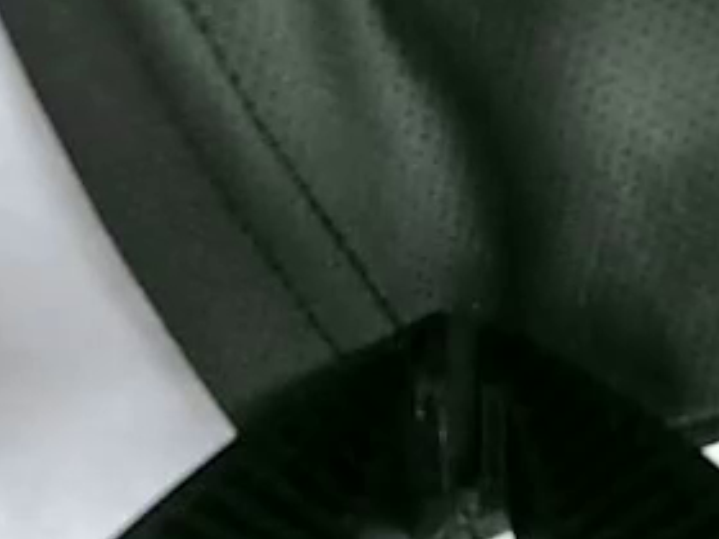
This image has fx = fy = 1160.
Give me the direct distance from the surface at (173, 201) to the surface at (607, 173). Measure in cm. 5.1 centimeters
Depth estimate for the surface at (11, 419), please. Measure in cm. 15.1 centimeters
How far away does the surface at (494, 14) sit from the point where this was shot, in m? 0.126 meters
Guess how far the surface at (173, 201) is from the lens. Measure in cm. 14.0 centimeters
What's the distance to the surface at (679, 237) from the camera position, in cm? 12.8 centimeters
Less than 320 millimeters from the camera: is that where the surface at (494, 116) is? yes
